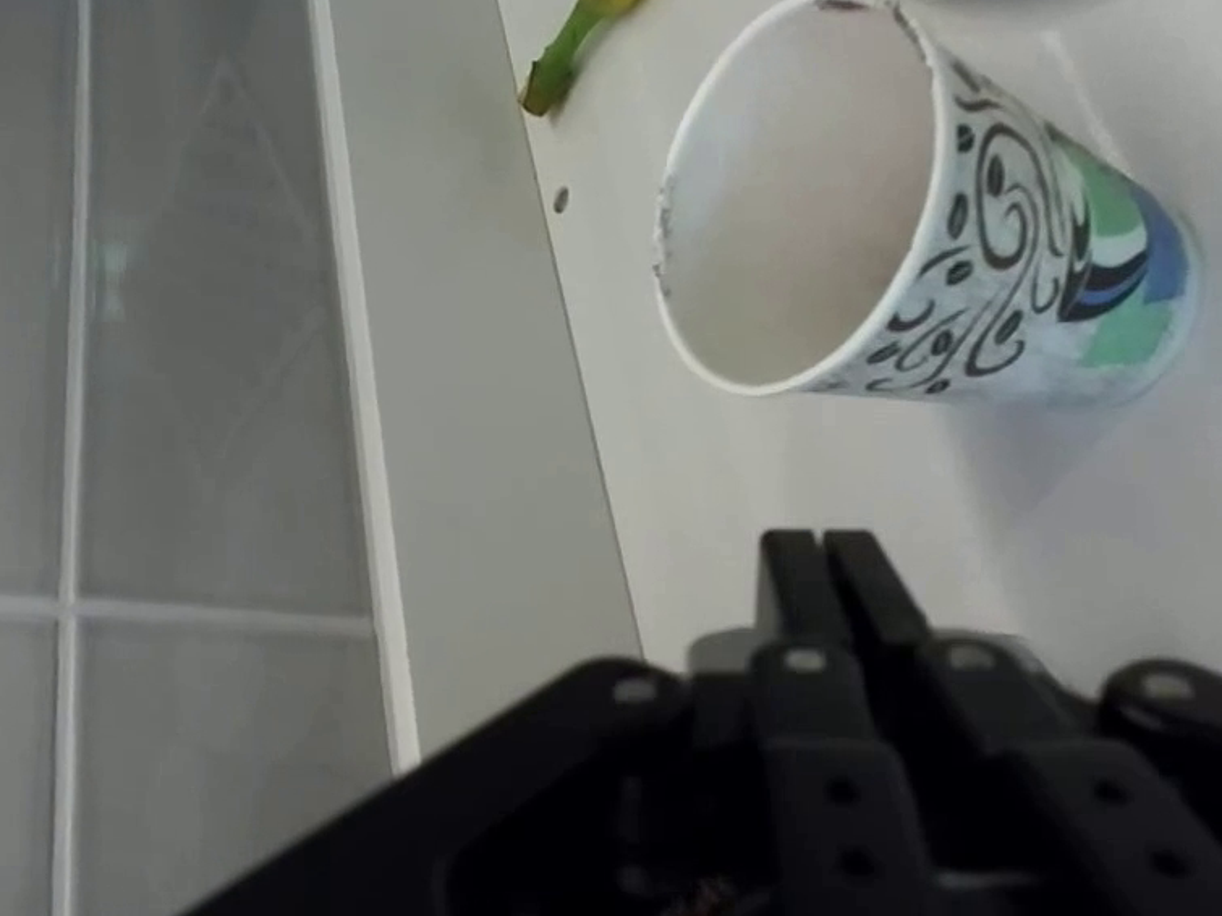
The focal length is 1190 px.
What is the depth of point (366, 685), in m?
0.395
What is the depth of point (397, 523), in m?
0.417
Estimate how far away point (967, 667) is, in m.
0.125
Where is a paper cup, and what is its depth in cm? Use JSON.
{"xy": [952, 298], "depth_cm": 23.3}
